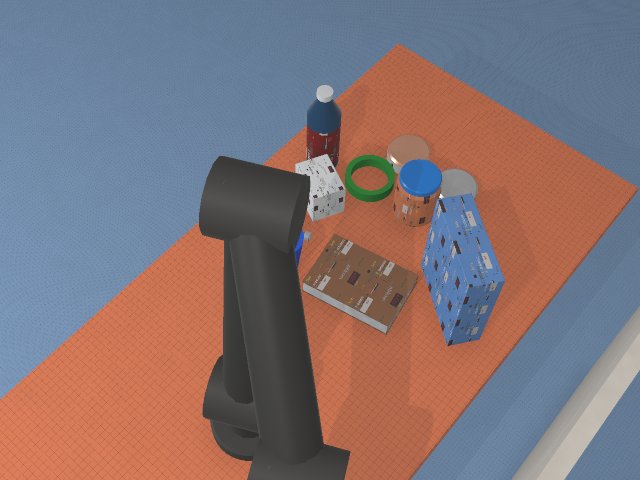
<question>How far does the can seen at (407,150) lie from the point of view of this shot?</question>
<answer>1.63 m</answer>
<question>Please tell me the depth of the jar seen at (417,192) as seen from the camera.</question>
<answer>1.48 m</answer>
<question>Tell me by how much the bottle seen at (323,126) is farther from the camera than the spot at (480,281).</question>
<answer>0.25 m</answer>
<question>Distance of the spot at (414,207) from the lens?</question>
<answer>1.51 m</answer>
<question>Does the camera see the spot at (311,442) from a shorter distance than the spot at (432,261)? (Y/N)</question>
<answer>Y</answer>
